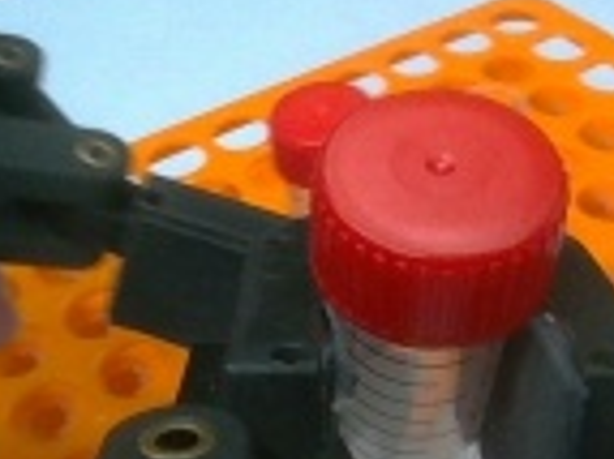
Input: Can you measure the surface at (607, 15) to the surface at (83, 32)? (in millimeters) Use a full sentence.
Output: Between the surface at (607, 15) and the surface at (83, 32), the distance is 241 mm.
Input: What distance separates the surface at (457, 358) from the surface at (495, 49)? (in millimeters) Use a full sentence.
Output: The actual distance between the surface at (457, 358) and the surface at (495, 49) is close to 255 mm.
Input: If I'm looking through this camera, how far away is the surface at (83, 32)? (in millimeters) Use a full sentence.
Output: Measured from the camera, the surface at (83, 32) is 437 mm away.
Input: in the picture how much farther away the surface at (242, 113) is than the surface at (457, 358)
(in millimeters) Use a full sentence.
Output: From the viewpoint, the surface at (242, 113) is farther than the surface at (457, 358) by approximately 219 mm.
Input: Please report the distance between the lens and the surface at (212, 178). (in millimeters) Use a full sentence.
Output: From where the picture was taken, the surface at (212, 178) is about 277 mm away.
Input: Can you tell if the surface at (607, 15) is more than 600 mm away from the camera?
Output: no
